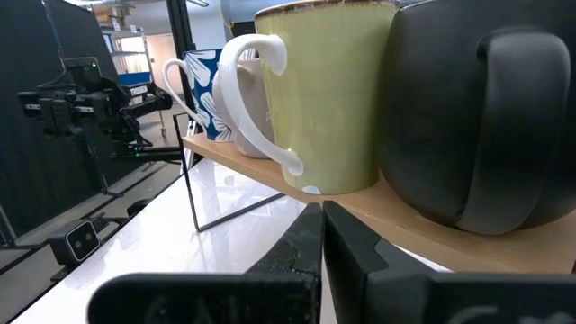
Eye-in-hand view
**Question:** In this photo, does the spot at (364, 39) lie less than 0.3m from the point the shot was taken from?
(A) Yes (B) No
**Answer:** (A)

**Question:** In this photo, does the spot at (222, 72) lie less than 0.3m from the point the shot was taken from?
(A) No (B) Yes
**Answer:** (B)

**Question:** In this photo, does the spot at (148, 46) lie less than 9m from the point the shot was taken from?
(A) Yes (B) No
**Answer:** (A)

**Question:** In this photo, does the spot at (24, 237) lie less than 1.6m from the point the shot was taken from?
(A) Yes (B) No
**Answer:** (B)

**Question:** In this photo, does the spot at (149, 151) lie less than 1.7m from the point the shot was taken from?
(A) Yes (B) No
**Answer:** (A)

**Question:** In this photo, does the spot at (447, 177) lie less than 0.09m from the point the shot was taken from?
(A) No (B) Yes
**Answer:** (A)

